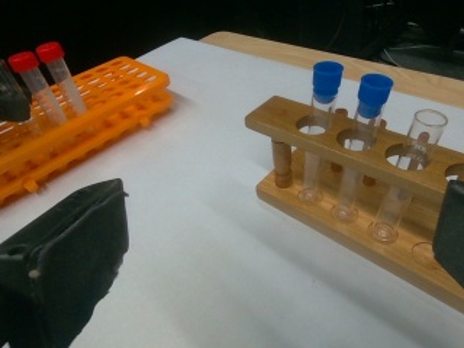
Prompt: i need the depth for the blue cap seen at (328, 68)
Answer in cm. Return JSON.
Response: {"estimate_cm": 17.2}

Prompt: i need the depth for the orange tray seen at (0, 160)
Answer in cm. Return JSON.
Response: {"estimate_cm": 29.4}

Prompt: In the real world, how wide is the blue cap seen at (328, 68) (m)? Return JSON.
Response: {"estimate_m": 0.014}

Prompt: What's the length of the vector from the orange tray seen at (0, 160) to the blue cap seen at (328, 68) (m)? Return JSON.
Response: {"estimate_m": 0.305}

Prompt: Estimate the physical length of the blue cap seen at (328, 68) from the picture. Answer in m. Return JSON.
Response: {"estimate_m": 0.022}

